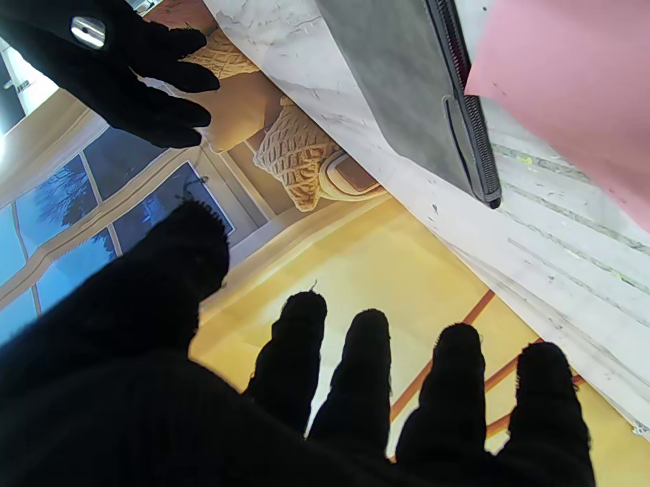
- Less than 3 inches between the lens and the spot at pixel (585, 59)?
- no
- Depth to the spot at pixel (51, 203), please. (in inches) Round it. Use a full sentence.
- The depth at the spot at pixel (51, 203) is 34 inches.
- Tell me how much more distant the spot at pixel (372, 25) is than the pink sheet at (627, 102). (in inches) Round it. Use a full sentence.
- Along the viewing axis, the spot at pixel (372, 25) lies beyond the pink sheet at (627, 102) by 5 inches.
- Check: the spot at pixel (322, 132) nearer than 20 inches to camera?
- no
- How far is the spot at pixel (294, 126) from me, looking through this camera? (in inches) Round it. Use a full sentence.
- As far as I can tell, the spot at pixel (294, 126) is 31 inches from the camera.
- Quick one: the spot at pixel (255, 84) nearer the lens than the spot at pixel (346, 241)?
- no
